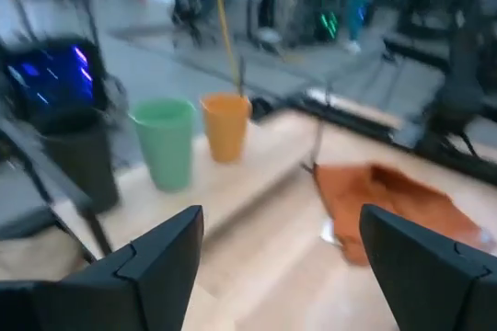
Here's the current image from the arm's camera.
<question>What forward advance puts the fingertips level with the orange cup? [centimetres]</question>
<answer>I'd say 41.5 cm.</answer>
<question>Compared with the jaws, is the orange cup on the left or the right?</question>
<answer>Left, that's it.</answer>
